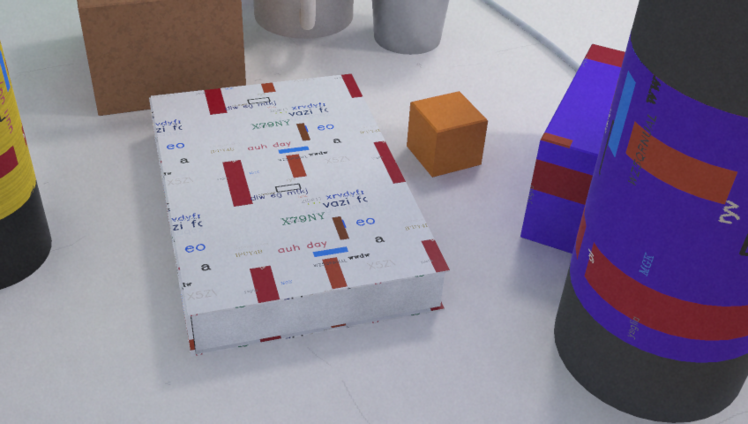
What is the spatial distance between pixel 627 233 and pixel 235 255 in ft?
0.580

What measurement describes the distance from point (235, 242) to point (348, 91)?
145 mm

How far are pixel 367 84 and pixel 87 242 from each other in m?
0.216

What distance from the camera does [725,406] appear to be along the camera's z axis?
0.381 metres

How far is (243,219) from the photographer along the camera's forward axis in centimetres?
42.4

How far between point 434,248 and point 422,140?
103 mm

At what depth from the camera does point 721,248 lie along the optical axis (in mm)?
311

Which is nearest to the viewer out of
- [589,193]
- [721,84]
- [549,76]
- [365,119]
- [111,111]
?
[721,84]

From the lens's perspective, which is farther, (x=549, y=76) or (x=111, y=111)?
(x=549, y=76)

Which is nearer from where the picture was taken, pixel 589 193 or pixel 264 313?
pixel 589 193

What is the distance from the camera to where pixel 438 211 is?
0.477 metres

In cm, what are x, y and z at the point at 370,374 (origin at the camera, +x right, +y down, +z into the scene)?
(-0.2, 7.2, 38.8)

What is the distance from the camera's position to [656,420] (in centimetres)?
37.5

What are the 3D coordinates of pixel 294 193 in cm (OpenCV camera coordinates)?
(-4.0, -0.9, 44.1)

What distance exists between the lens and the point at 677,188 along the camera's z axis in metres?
0.305

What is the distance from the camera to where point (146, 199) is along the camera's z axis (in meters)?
0.474

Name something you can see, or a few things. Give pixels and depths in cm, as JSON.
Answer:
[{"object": "cube", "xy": [446, 133], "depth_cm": 48.2}]

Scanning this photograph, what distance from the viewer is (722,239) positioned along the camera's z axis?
1.012 ft
